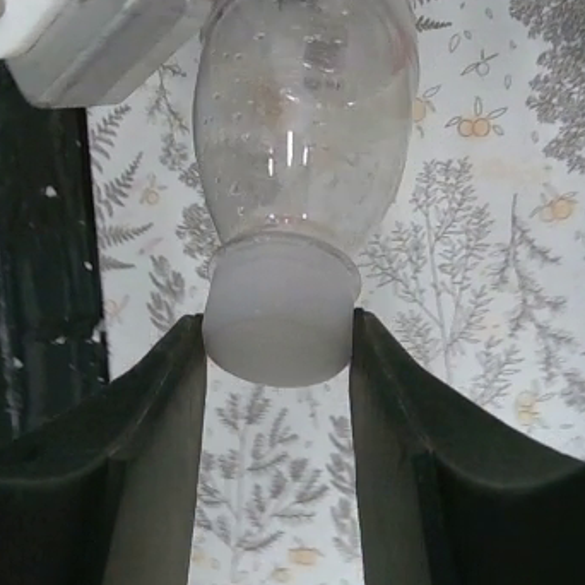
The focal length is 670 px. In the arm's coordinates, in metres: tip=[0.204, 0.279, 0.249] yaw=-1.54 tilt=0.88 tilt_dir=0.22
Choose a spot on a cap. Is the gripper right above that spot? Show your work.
Cap: pixel (283, 312)
Where the gripper would land: (280, 328)
Gap right in the picture ≈ 0.004 m
Gap up in the picture ≈ 0.006 m
Picture right, in the arm's axes = (cos(yaw), sin(yaw)) = (cos(-1.54), sin(-1.54)) = (0.031, -1.000)
Picture up, in the arm's axes = (-sin(yaw), cos(yaw)) = (1.000, 0.031)
Move = gap right * picture right + gap up * picture up = 0.004 * (0.031, -1.000) + 0.006 * (1.000, 0.031) = (0.006, -0.004) m
New position = tip + move = (0.204, 0.279) + (0.006, -0.004) = (0.210, 0.275) m
Length of the move = sqrt(0.006^2 + (-0.004)^2) = 0.007 m
Lined up (within 0.02 m)? 0.007 < 0.02, so yes
